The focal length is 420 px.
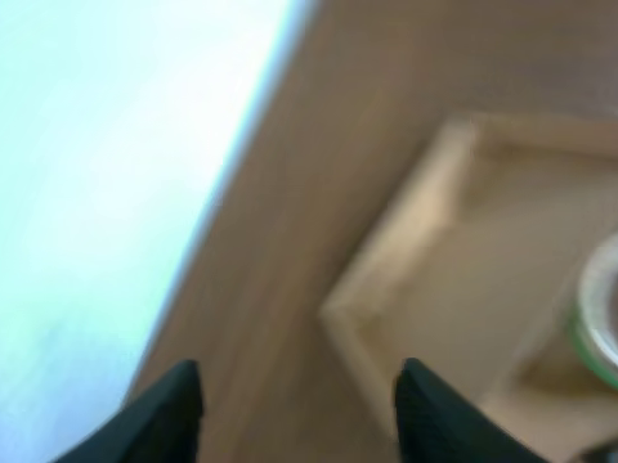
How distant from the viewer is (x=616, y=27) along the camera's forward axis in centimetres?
32.4

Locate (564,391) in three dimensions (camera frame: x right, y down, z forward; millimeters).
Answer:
(182, 114, 296)

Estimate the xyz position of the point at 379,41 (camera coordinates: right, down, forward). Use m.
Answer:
(0.069, -0.187, 0.411)

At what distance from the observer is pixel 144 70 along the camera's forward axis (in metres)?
0.341

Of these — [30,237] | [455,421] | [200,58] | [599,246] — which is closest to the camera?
[455,421]

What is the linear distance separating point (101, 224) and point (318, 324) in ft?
0.698

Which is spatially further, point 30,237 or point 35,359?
point 35,359

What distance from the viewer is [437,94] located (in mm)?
376

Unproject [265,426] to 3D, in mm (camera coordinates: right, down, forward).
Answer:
(-41, 184, 392)

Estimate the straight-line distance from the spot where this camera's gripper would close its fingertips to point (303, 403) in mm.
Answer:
310

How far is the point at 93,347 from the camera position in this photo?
408 millimetres

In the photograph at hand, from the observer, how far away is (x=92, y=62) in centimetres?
30.4

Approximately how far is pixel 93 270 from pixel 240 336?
0.151 meters

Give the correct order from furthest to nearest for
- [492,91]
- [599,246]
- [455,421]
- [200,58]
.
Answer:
[200,58] → [492,91] → [599,246] → [455,421]

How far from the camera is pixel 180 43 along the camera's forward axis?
35.8 cm

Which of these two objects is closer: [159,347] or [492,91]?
[492,91]

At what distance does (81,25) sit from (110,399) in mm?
373

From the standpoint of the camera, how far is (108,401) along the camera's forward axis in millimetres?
454

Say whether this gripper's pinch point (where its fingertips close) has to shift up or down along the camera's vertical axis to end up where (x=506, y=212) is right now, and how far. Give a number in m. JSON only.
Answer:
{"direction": "up", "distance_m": 0.047}

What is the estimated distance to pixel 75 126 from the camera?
12.30 inches

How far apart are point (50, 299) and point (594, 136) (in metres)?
0.417

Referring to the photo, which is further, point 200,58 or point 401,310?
point 200,58

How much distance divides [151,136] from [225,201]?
0.368 feet

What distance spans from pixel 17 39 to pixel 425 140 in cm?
31.2

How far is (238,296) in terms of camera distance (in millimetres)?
429

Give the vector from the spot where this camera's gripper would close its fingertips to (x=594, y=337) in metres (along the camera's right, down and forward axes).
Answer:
(0.159, 0.025, 0.135)

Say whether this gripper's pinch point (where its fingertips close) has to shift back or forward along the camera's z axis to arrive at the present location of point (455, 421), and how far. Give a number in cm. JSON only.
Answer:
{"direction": "back", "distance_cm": 3.1}
